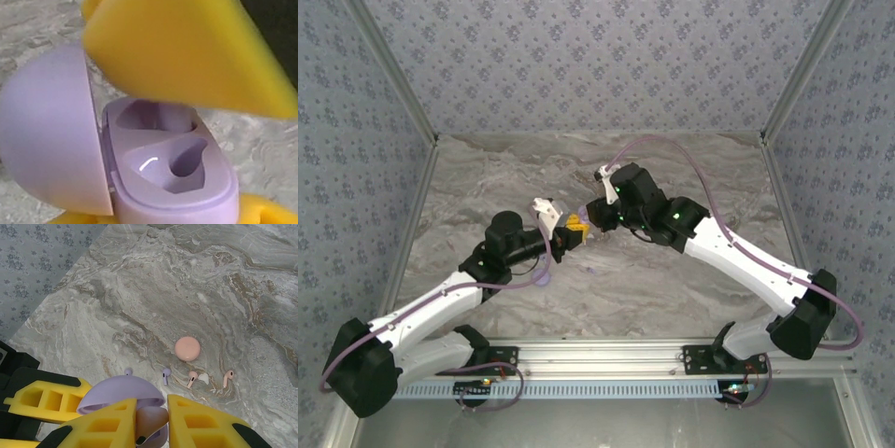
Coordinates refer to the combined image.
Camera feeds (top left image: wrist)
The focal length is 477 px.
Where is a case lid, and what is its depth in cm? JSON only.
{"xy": [49, 128], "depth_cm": 6.9}
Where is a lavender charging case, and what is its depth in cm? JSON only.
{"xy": [169, 213], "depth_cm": 7.0}
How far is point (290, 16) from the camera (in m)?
0.065
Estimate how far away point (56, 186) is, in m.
0.070
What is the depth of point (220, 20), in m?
0.065
